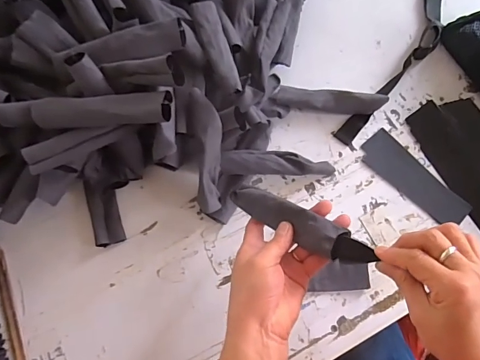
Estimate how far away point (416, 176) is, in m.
0.51
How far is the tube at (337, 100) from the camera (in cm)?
53.3
